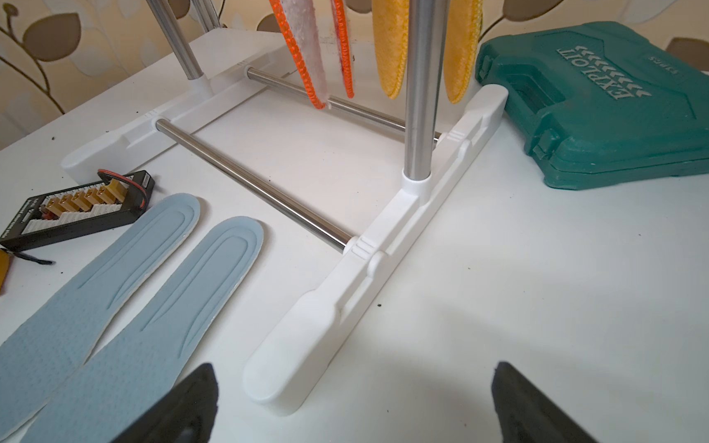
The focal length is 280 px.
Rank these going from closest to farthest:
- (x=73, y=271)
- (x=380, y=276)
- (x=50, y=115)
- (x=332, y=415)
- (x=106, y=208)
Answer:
(x=332, y=415) → (x=380, y=276) → (x=73, y=271) → (x=106, y=208) → (x=50, y=115)

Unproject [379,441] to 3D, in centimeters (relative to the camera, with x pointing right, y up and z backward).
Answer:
(1.6, -13.3, -17.9)

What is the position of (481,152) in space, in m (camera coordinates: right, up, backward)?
(0.153, 0.077, -0.337)

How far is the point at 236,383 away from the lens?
0.21 metres

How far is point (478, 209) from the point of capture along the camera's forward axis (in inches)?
11.27

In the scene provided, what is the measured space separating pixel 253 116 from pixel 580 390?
1.598ft

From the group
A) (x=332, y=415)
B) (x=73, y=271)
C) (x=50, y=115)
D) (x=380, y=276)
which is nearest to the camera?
(x=332, y=415)

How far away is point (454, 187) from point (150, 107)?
541mm

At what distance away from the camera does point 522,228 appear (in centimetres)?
26.7

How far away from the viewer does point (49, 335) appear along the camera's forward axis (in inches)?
9.67

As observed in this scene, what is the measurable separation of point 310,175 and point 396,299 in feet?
0.60

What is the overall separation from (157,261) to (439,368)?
0.28 meters

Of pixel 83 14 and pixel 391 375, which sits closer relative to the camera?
pixel 391 375

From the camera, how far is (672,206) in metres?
0.27

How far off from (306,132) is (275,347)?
11.70 inches

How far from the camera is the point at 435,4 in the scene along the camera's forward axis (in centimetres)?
15.2

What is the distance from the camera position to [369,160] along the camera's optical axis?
0.35m

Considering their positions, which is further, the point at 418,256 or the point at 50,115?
the point at 50,115

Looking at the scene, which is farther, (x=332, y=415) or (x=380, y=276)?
(x=380, y=276)

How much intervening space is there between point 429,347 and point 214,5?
0.89 meters

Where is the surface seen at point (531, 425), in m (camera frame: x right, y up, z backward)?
(0.049, -0.053, -0.077)

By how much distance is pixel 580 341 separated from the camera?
203mm

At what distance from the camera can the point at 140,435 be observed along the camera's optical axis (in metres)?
0.07
